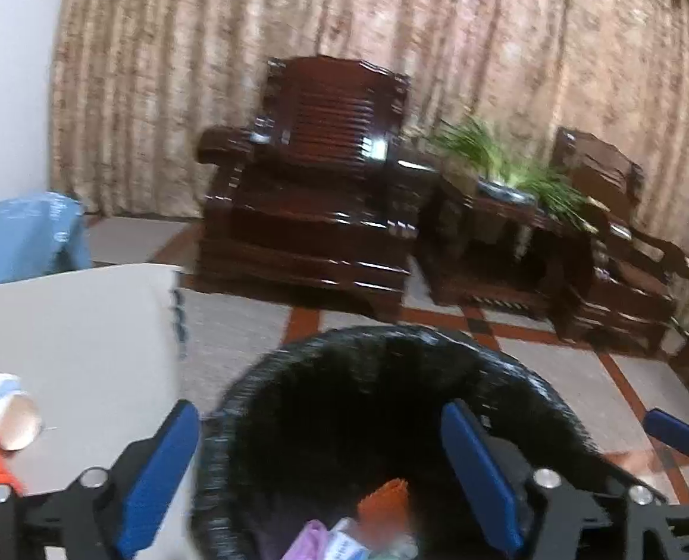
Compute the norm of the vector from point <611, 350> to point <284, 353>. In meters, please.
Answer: 1.885 meters
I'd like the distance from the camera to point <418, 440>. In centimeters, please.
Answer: 37.6 centimeters
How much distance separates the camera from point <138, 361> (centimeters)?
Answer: 30.7 centimeters
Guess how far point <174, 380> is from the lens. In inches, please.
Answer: 12.2 inches
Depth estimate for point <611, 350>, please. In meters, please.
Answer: 1.497 meters
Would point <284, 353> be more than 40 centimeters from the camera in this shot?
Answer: no
